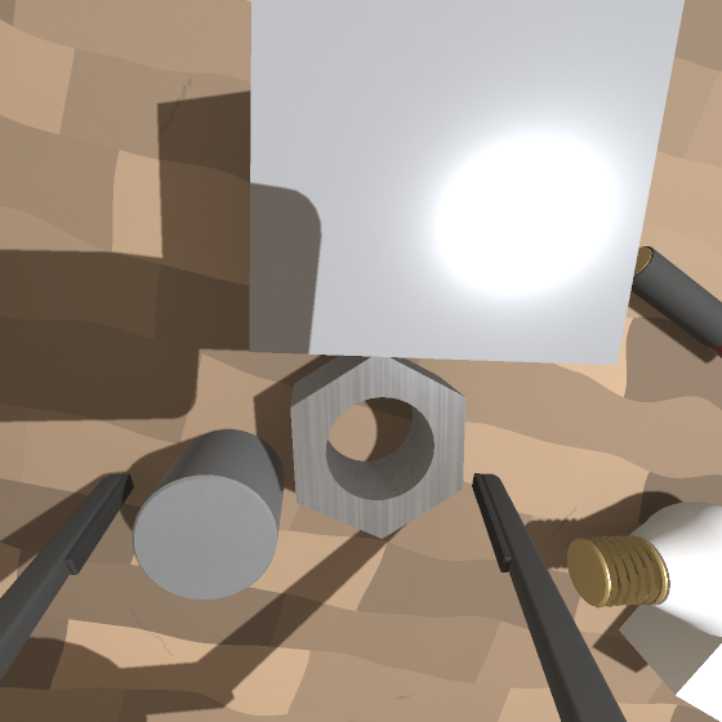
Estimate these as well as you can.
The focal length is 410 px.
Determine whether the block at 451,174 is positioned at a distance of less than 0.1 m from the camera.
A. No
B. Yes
B.
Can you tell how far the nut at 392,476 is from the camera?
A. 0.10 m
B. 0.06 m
A.
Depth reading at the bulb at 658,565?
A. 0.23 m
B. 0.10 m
B.
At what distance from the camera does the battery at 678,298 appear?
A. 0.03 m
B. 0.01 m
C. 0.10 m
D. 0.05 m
C.
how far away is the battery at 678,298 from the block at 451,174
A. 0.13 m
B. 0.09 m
B.
